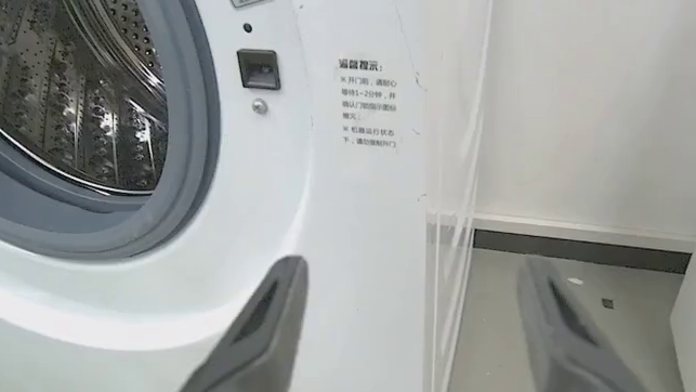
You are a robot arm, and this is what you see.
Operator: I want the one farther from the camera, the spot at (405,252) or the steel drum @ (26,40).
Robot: The steel drum @ (26,40) is deeper.
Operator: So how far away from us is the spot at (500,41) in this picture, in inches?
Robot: Estimated at 29.5 in.
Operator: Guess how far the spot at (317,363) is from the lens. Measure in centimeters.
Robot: I'd estimate 40.6 cm.
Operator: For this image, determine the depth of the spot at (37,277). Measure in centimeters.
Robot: 49.4 cm, roughly.
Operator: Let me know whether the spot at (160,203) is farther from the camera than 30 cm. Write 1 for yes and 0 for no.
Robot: 1
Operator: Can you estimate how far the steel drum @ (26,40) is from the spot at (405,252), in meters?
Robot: That's roughly 0.484 m.
